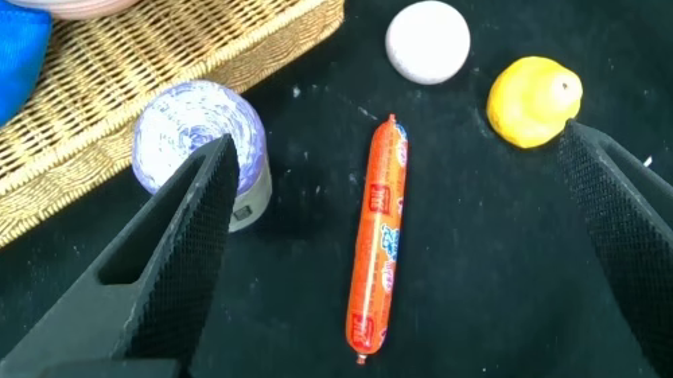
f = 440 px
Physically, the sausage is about 7.0 inches in length.
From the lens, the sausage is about 11.5 inches away.
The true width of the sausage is 1.1 inches.
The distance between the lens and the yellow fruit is 12.7 inches.
